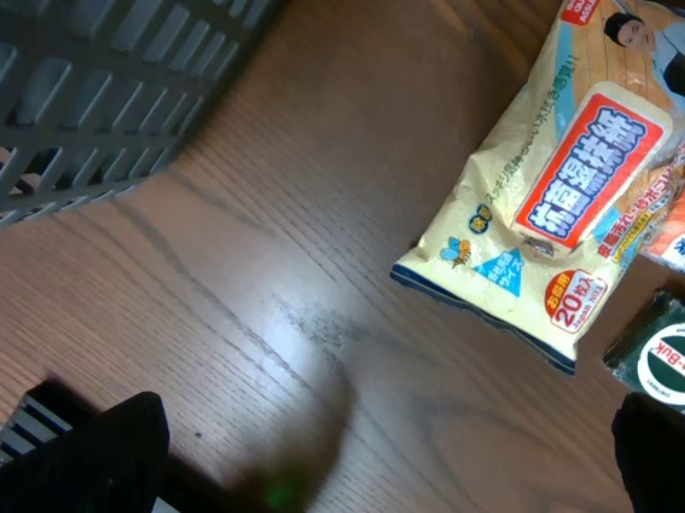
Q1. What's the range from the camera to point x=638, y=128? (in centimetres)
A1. 23.3 centimeters

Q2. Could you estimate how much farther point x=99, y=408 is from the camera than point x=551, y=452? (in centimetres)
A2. 5.8 centimeters

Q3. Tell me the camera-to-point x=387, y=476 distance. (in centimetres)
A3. 34.7 centimeters

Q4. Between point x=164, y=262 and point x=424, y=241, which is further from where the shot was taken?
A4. point x=164, y=262

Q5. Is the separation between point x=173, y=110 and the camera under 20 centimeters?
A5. no

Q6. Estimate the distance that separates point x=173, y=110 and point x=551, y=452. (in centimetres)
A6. 33.5 centimeters

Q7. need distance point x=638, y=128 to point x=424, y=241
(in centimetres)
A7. 13.2 centimeters

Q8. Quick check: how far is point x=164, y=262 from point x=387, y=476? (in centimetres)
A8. 22.9 centimeters

